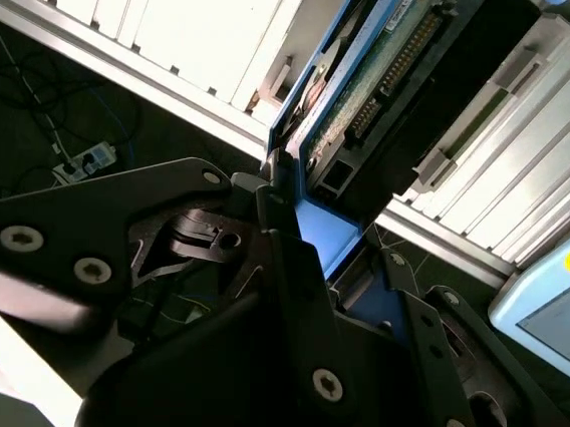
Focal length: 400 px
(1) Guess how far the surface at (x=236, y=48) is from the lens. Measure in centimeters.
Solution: 36.9 cm
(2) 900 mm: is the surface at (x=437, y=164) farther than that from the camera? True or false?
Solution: false
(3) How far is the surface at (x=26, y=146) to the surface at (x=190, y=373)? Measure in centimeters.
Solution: 152.5 cm
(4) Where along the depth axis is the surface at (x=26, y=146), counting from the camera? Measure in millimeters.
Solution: 1307 mm
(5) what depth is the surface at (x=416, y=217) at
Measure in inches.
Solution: 17.6 in
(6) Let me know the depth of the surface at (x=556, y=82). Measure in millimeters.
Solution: 372 mm
